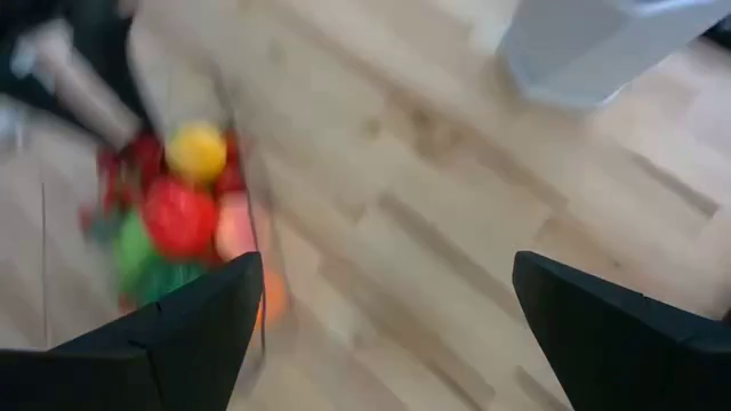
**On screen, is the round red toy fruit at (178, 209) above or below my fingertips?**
Above.

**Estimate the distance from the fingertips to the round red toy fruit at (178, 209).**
Around 23.9 centimetres.

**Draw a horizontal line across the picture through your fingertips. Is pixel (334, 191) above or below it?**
Above.

